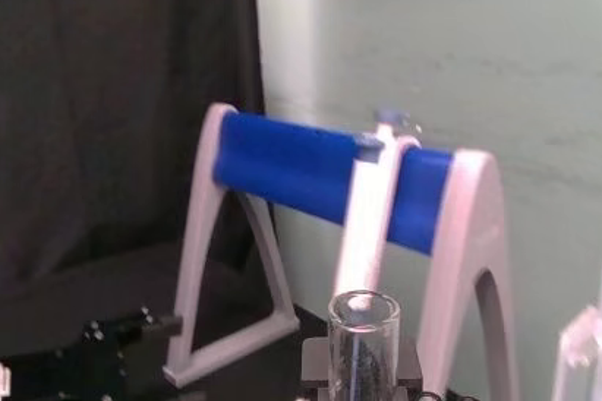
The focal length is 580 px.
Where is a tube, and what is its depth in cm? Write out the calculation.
Location: (363, 381)
Opposite edges: (328, 384), (396, 384)
Apparent size = 396 − 328 = 68 px
Physical size ≈ 1.6 cm
Depth = focal length × physical size ÷ apparent size = 580 × 1.6 ÷ 68 = 13.6 cm
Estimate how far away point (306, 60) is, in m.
1.051
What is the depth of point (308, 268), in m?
1.221
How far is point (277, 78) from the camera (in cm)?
112.4
